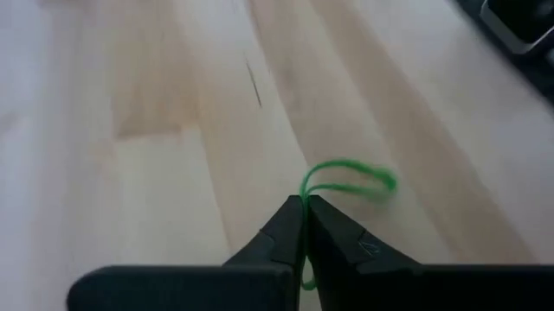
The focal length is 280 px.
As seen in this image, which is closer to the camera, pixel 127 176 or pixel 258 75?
pixel 127 176

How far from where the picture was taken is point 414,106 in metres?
0.15

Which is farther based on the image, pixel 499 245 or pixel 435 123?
pixel 435 123

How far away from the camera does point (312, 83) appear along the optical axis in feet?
0.53

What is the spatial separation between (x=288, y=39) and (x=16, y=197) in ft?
0.54

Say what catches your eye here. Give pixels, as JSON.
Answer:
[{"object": "green rubber band", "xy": [347, 176]}]

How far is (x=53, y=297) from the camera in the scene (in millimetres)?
110

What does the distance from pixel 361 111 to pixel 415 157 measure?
3.7 cm

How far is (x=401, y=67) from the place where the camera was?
0.17 metres

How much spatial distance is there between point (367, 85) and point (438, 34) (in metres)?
0.07

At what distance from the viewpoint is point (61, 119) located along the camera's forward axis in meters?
0.15

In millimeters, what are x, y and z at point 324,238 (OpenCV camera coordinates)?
(12, 22, 77)

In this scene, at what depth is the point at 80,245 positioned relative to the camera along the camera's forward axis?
119 mm

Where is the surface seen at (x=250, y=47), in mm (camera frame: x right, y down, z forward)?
(-18, -69, 173)

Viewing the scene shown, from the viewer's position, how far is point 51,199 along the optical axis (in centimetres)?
12.8

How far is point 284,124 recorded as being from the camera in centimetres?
14.8

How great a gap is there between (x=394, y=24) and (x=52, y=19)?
22.5cm

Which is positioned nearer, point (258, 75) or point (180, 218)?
point (180, 218)
